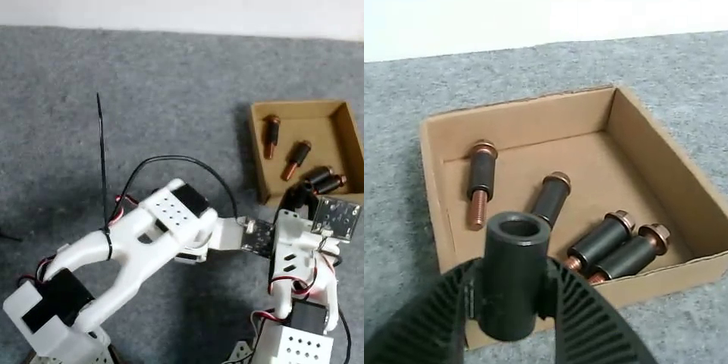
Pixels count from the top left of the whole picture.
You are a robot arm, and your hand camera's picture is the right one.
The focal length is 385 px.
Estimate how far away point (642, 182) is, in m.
0.274
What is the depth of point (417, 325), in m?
0.091
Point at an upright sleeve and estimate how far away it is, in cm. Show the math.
Position in the image: (514, 271)
Edges: (496, 339), (523, 213)
Span in the image = √((523 - 496)² + (339 - 213)²) = 129 px
Physical span ≈ 4.0 cm
Distance from the camera = focal length × physical span / span in the image = 385 × 4.0 / 129 = 11.9 cm
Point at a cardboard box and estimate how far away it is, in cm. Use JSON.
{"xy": [660, 177], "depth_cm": 25.9}
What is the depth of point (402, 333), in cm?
8.7
